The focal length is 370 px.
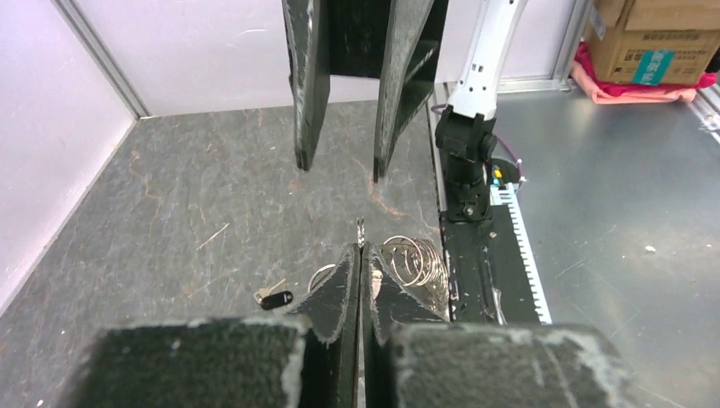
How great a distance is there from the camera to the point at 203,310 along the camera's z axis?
0.546 meters

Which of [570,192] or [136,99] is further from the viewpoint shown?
[136,99]

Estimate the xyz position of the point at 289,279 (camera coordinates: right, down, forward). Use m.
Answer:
(-0.118, 0.114, 0.564)

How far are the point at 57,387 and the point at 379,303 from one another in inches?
24.98

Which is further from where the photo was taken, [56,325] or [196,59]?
[196,59]

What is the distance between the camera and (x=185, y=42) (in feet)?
2.613

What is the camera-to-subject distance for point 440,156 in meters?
0.692

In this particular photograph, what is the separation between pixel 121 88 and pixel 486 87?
842mm

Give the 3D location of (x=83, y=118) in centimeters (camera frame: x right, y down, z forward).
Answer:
(-60.5, -18.6, 77.7)

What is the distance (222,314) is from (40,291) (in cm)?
33.1

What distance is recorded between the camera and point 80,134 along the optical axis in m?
0.766

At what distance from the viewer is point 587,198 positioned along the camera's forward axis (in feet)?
1.973

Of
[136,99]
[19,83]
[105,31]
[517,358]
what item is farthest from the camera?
[136,99]

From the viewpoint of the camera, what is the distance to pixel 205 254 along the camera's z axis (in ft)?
2.006

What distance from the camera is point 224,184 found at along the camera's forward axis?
0.714 meters

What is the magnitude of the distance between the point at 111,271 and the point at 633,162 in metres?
0.918

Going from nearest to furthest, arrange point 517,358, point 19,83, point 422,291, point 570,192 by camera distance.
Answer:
1. point 517,358
2. point 422,291
3. point 570,192
4. point 19,83

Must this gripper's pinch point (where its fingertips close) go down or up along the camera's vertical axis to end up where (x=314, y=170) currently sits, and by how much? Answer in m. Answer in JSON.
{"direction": "up", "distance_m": 0.086}

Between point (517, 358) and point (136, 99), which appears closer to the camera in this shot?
point (517, 358)

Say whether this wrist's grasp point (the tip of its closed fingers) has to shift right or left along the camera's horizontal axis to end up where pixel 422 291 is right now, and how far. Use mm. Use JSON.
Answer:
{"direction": "right", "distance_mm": 83}

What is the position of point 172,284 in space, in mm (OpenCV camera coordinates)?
(-308, 126, 580)

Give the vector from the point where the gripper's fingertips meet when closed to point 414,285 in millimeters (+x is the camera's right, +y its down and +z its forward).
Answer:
(73, 98, 386)

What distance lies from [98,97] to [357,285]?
3.179ft

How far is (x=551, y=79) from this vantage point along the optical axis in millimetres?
816

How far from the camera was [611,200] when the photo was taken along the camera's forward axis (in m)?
0.593

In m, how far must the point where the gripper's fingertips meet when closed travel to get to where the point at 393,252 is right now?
0.448

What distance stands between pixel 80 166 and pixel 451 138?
759 millimetres
